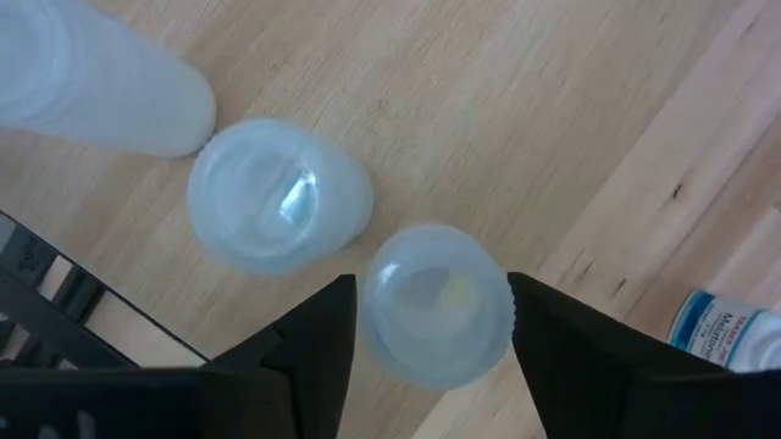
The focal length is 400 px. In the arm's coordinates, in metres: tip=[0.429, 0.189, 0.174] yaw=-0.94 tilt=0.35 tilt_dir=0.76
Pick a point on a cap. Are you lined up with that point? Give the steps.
Cap: pixel (500, 306)
Going straight down, the gripper lands at: (427, 277)
Offset right in the picture ≈ 0.017 m
Offset up in the picture ≈ -0.002 m
Picture right, in the arm's axes = (cos(yaw), sin(yaw)) = (cos(-0.94), sin(-0.94)) = (0.590, -0.808)
Picture up, in the arm's axes = (-sin(yaw), cos(yaw)) = (0.808, 0.590)
Move = offset right · picture right + offset up · picture up = 0.017 · (0.590, -0.808) + (-0.002) · (0.808, 0.590) = (0.008, -0.015) m
Target = tip + move = (0.429, 0.189) + (0.008, -0.015) = (0.437, 0.174) m
Distance to move = √(0.008² + (-0.015)²) = 0.017 m
Lined up (within 0.02 m)? 0.017 < 0.02, so yes
